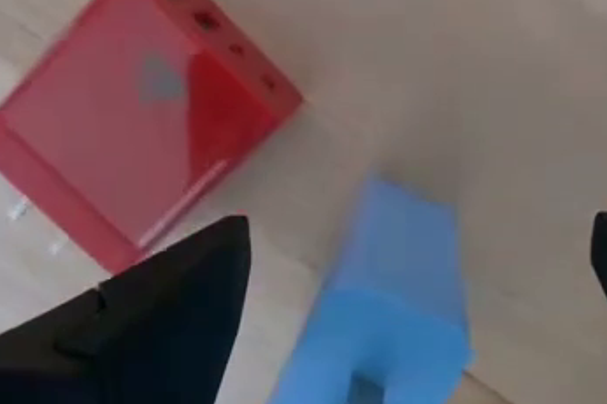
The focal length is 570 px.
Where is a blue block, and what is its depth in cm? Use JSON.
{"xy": [386, 332], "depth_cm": 9.6}
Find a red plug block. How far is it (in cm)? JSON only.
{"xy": [153, 95], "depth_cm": 11.6}
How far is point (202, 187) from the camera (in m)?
0.12
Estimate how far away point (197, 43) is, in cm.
11.3
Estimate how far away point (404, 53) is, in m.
0.14
